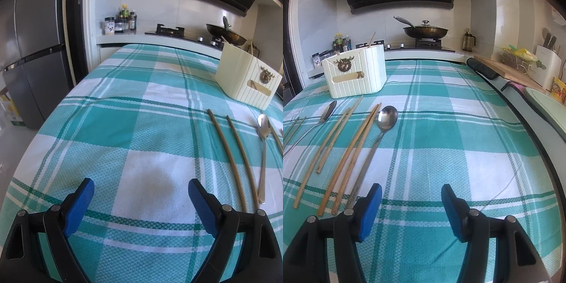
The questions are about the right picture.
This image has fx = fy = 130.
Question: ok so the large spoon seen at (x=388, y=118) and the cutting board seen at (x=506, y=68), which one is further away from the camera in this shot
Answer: The cutting board.

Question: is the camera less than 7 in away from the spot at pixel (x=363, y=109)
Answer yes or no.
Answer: No.

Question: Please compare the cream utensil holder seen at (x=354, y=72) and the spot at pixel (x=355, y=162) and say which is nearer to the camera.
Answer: The spot at pixel (x=355, y=162).

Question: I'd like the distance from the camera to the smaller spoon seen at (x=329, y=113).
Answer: 231 mm.

